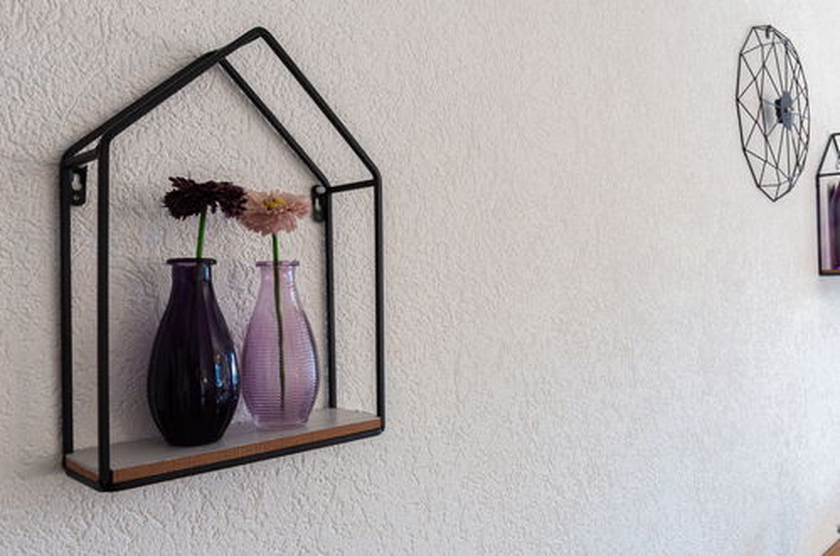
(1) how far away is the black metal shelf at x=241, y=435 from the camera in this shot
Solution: 900 mm.
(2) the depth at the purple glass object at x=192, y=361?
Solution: 848 mm.
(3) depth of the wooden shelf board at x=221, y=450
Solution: 847 mm.
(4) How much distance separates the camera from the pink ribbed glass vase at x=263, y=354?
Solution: 919 mm.
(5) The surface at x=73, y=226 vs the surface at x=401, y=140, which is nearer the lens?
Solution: The surface at x=73, y=226.
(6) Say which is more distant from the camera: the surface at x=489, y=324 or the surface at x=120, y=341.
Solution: The surface at x=489, y=324.
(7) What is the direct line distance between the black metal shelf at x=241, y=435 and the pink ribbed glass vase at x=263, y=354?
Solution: 70 mm.
